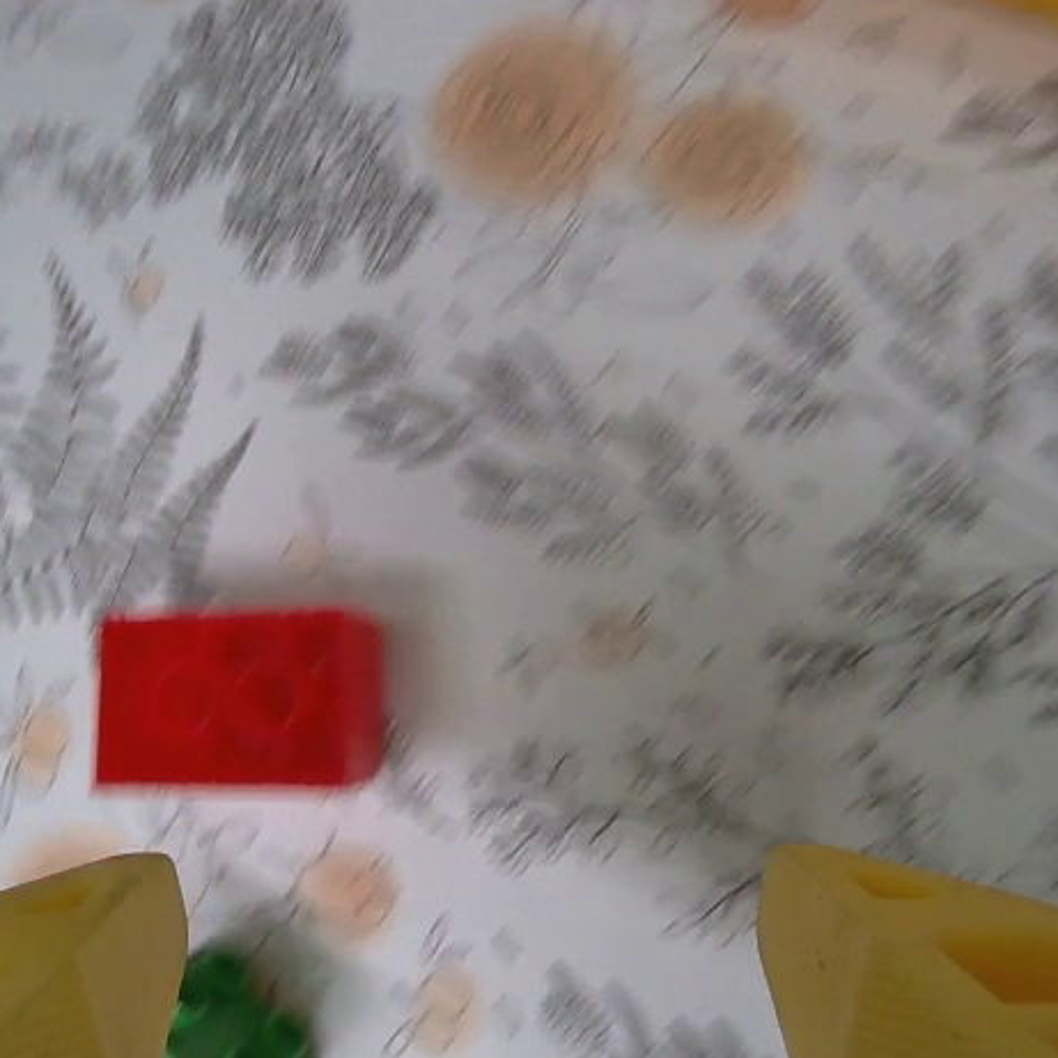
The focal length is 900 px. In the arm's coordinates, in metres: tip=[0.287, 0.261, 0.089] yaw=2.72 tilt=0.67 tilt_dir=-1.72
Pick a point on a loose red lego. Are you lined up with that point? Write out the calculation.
Loose red lego: pixel (242, 701)
Spot straight below the gripper: (552, 823)
Offset right in the image ≈ -0.051 m
Offset up in the image ≈ 0.023 m
Image right, in the arm's axes = (cos(yaw), sin(yaw)) = (cos(2.72), sin(2.72)) = (-0.912, 0.409)
Image up, in the arm's axes = (-sin(yaw), cos(yaw)) = (-0.409, -0.912)
Move = offset right × image right + offset up × image up = -0.051 × (-0.912, 0.409) + 0.023 × (-0.409, -0.912) = (0.037, -0.042) m
Target = tip + move = (0.287, 0.261) + (0.037, -0.042) = (0.324, 0.219) m
Length of the move = √(0.037² + (-0.042)²) = 0.056 m
Lined up (within 0.02 m)? 0.056 ≥ 0.02, so no
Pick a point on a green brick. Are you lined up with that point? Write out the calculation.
Green brick: pixel (237, 1040)
Spot straight below the gripper: (552, 823)
Offset right in the image ≈ -0.052 m
Offset up in the image ≈ -0.034 m
Image right, in the arm's axes = (cos(yaw), sin(yaw)) = (cos(2.72), sin(2.72)) = (-0.912, 0.409)
Image up, in the arm's axes = (-sin(yaw), cos(yaw)) = (-0.409, -0.912)
Move = offset right × image right + offset up × image up = -0.052 × (-0.912, 0.409) + (-0.034) × (-0.409, -0.912) = (0.061, 0.010) m
Target = tip + move = (0.287, 0.261) + (0.061, 0.010) = (0.348, 0.271) m
Length of the move = √(0.061² + 0.010²) = 0.062 m
Lined up (within 0.02 m)? 0.062 ≥ 0.02, so no
